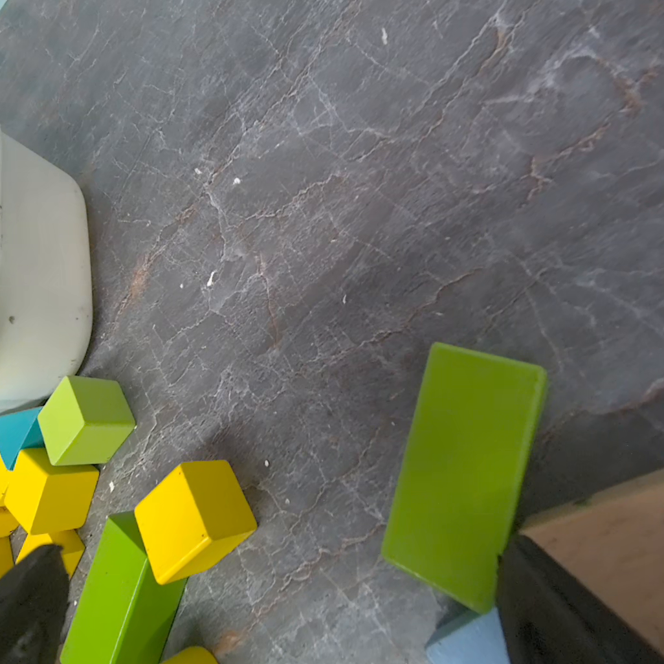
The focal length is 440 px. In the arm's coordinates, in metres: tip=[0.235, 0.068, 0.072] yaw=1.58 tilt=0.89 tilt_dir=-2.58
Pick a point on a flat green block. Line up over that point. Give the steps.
Flat green block: pixel (465, 472)
Spot straight below the gripper: (385, 534)
Gap right in the image ≈ 0.033 m
Gap up in the image ≈ 0.021 m
Image right, in the arm's axes = (cos(yaw), sin(yaw)) = (cos(1.58), sin(1.58)) = (-0.009, 1.000)
Image up, in the arm's axes = (-sin(yaw), cos(yaw)) = (-1.000, -0.009)
Move = gap right · image right + gap up · image up = 0.033 · (-0.009, 1.000) + 0.021 · (-1.000, -0.009) = (-0.021, 0.033) m
Goal = tip + move = (0.235, 0.068) + (-0.021, 0.033) = (0.214, 0.101) m
Distance to move = √((-0.021)² + 0.033²) = 0.039 m
Lined up before the move (within 0.02 m)? 0.039 ≥ 0.02, so no
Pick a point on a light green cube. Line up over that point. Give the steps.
Light green cube: pixel (85, 417)
Spot straight below the gripper: (385, 534)
Gap right in the image ≈ -0.130 m
Gap up in the image ≈ 0.039 m
Image right, in the arm's axes = (cos(yaw), sin(yaw)) = (cos(1.58), sin(1.58)) = (-0.009, 1.000)
Image up, in the arm's axes = (-sin(yaw), cos(yaw)) = (-1.000, -0.009)
Move = gap right · image right + gap up · image up = -0.130 · (-0.009, 1.000) + 0.039 · (-1.000, -0.009) = (-0.038, -0.130) m
Goal = tip + move = (0.235, 0.068) + (-0.038, -0.130) = (0.197, -0.062) m
Distance to move = √((-0.038)² + (-0.130)²) = 0.135 m
Lined up before the move (within 0.02 m)? 0.135 ≥ 0.02, so no
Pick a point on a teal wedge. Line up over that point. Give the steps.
Teal wedge: pixel (12, 431)
Spot straight below the gripper: (385, 534)
Gap right in the image ≈ -0.192 m
Gap up in the image ≈ 0.035 m
Image right, in the arm's axes = (cos(yaw), sin(yaw)) = (cos(1.58), sin(1.58)) = (-0.009, 1.000)
Image up, in the arm's axes = (-sin(yaw), cos(yaw)) = (-1.000, -0.009)
Move = gap right · image right + gap up · image up = -0.192 · (-0.009, 1.000) + 0.035 · (-1.000, -0.009) = (-0.033, -0.192) m
Goal = tip + move = (0.235, 0.068) + (-0.033, -0.192) = (0.202, -0.124) m
Distance to move = √((-0.033)² + (-0.192)²) = 0.195 m
Lined up before the move (within 0.02 m)? 0.195 ≥ 0.02, so no
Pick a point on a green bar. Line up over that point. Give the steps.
Green bar: pixel (129, 613)
Spot straight below the gripper: (385, 534)
Gap right in the image ≈ -0.093 m
Gap up in the image ≈ -0.030 m
Image right, in the arm's axes = (cos(yaw), sin(yaw)) = (cos(1.58), sin(1.58)) = (-0.009, 1.000)
Image up, in the arm's axes = (-sin(yaw), cos(yaw)) = (-1.000, -0.009)
Move = gap right · image right + gap up · image up = -0.093 · (-0.009, 1.000) + (-0.030) · (-1.000, -0.009) = (0.031, -0.093) m
Goal = tip + move = (0.235, 0.068) + (0.031, -0.093) = (0.266, -0.025) m
Distance to move = √(0.031² + (-0.093)²) = 0.098 m
Lined up before the move (within 0.02 m)? 0.098 ≥ 0.02, so no
